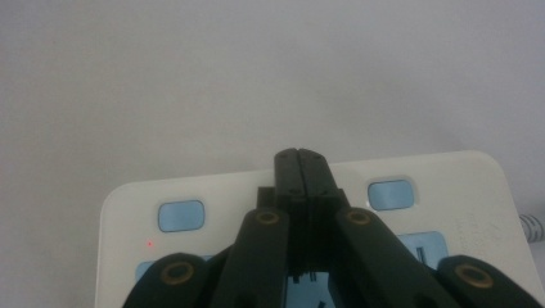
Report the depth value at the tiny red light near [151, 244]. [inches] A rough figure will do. 4 inches or so.
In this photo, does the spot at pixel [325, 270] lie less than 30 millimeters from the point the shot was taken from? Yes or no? no
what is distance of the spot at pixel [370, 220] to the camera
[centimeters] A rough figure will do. Roughly 7 centimeters.
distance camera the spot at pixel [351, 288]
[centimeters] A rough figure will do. Around 6 centimeters.
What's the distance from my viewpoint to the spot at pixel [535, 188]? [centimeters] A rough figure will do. Roughly 14 centimeters.
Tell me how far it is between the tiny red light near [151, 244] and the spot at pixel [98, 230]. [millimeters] Around 48 millimeters.
